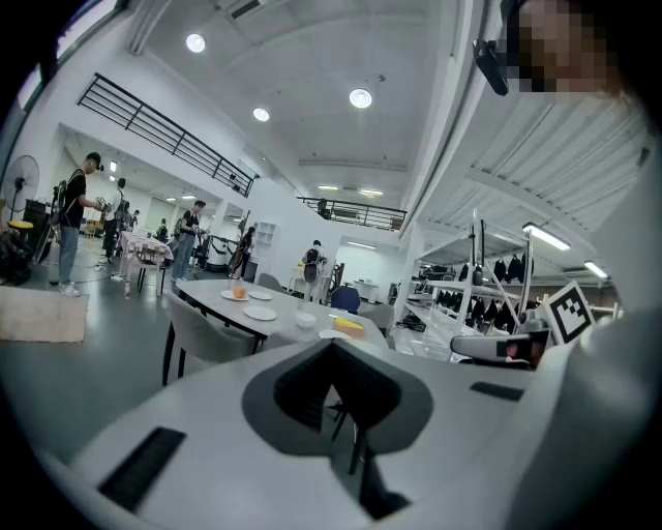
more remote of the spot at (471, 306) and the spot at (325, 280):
The spot at (325, 280).
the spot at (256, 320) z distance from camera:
2.0 feet.
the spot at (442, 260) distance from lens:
7.0 feet.
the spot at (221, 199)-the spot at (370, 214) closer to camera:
The spot at (221, 199).
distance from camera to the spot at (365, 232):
17.5 feet.
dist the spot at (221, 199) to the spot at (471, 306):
21.1 feet.
